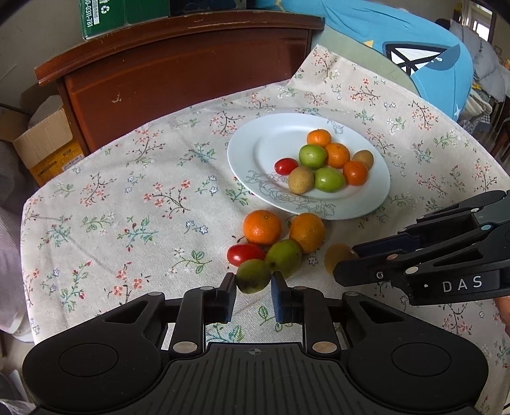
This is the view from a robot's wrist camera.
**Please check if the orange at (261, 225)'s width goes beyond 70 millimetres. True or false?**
False.

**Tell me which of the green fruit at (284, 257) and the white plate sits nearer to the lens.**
The green fruit.

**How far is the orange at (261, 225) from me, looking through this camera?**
About 200 millimetres.

